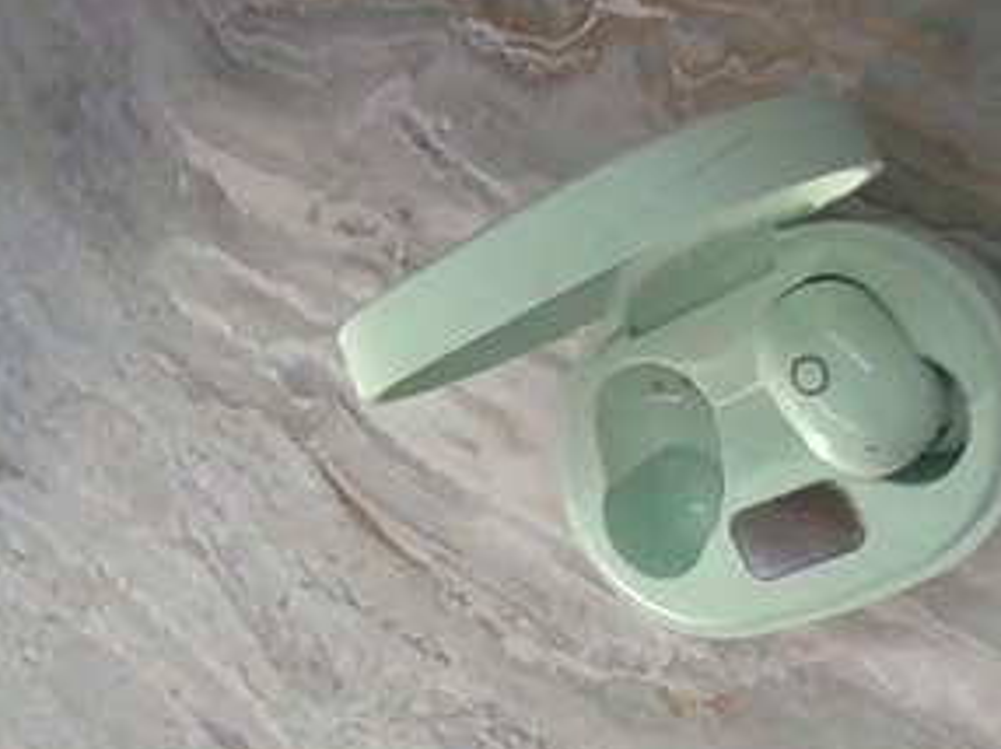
Input: Would the charging case at pixel x=701, y=505 sit on the left once the photo is rotated through 180 degrees?
Output: yes
Input: Pushing the charging case at pixel x=701, y=505 leftward: does that bring it nearer the image centre?
Output: yes
